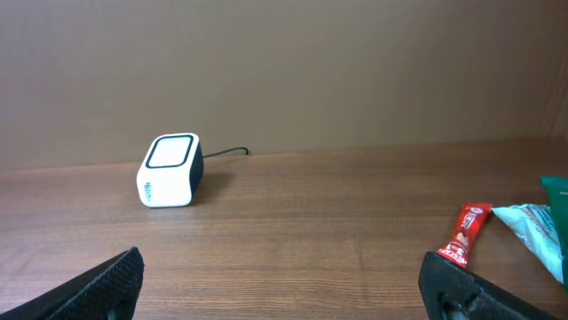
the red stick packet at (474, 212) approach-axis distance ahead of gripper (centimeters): 23.7
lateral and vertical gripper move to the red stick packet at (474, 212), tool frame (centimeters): right 24.8 and down 14.5
